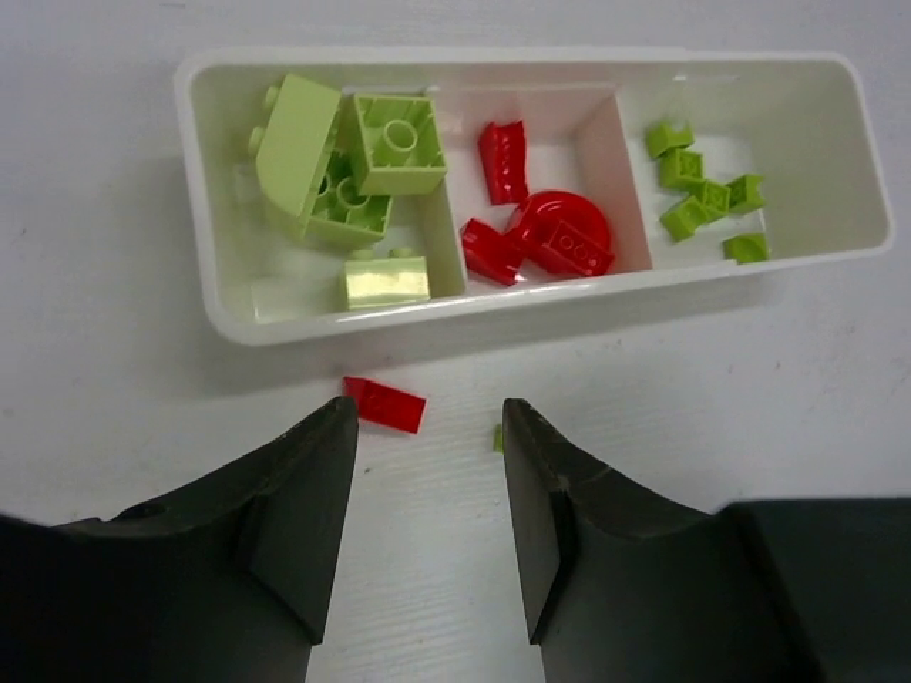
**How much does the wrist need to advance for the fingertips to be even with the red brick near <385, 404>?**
4.4 centimeters.

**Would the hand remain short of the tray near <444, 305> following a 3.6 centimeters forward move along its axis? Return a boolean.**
True

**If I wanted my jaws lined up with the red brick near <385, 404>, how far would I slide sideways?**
Left: 2.4 centimeters.

